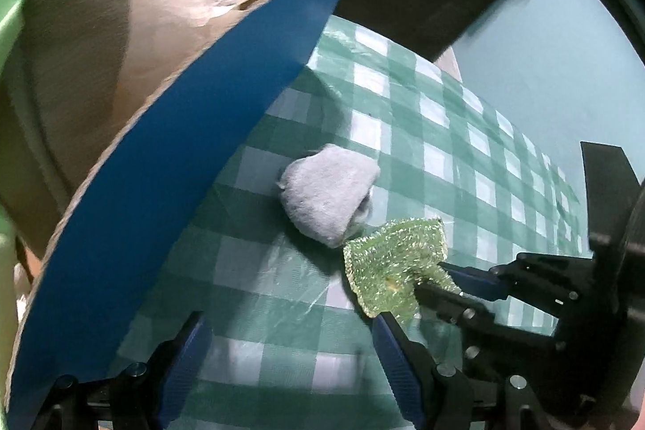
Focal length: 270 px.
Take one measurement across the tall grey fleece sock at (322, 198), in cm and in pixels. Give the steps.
Physical size ~ 5.2 cm
Endpoints: (305, 234), (347, 150)
Size in pixels = sqrt((347 - 305)**2 + (234 - 150)**2) = 94 px
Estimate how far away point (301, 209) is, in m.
0.135
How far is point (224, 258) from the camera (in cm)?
15.8
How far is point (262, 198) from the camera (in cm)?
16.8
